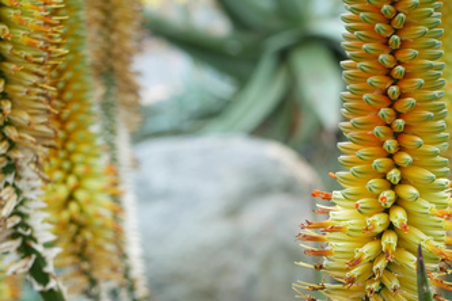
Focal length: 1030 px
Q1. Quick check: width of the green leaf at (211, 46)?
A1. 0.09 m

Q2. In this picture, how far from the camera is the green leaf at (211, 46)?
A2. 3.14 m

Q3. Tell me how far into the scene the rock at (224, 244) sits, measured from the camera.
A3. 2.00 m

